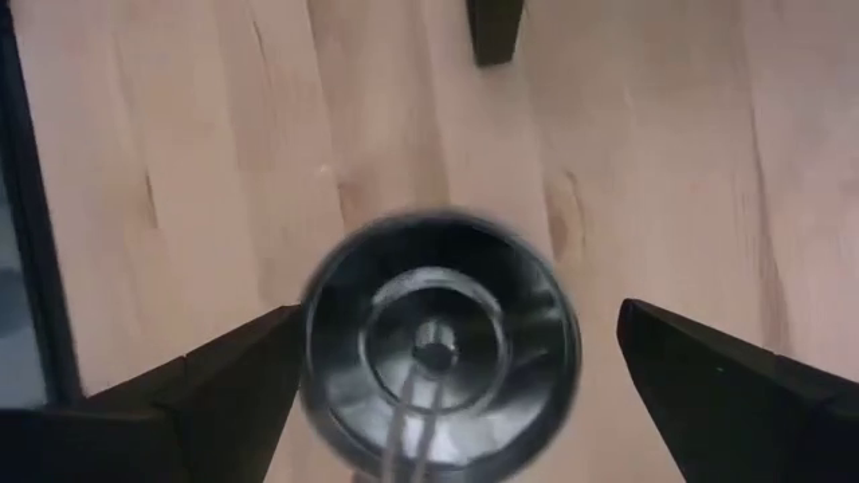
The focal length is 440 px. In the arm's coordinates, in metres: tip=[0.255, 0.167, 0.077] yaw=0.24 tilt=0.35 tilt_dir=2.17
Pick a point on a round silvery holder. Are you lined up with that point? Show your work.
Round silvery holder: at (443, 356)
Where the gripper would land: (470, 308)
Offset right in the picture: about -0.007 m
Offset up in the picture: about -0.014 m
Picture right, in the arm's axes = (cos(yaw), sin(yaw)) = (cos(0.24), sin(0.24)) = (0.971, 0.238)
Picture up, in the arm's axes = (-sin(yaw), cos(yaw)) = (-0.238, 0.971)
Move = offset right * picture right + offset up * picture up = -0.007 * (0.971, 0.238) + (-0.014) * (-0.238, 0.971) = (-0.003, -0.015) m
Goal = tip + move = (0.255, 0.167) + (-0.003, -0.015) = (0.252, 0.152) m
Distance to move = sqrt((-0.003)^2 + (-0.015)^2) = 0.015 m
Lined up (within 0.02 m)? 0.015 < 0.02, so yes
